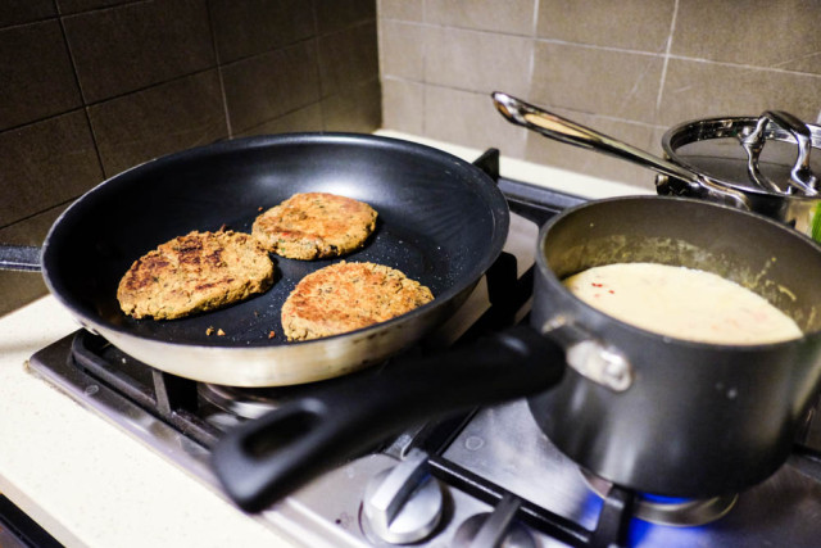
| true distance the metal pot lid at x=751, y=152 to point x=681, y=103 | 29.9 centimetres |
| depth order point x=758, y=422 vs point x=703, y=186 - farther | Point x=703, y=186 |
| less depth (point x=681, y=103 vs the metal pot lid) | The metal pot lid |
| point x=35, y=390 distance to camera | 72.2 centimetres |
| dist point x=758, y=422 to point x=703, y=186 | 25.9 centimetres |
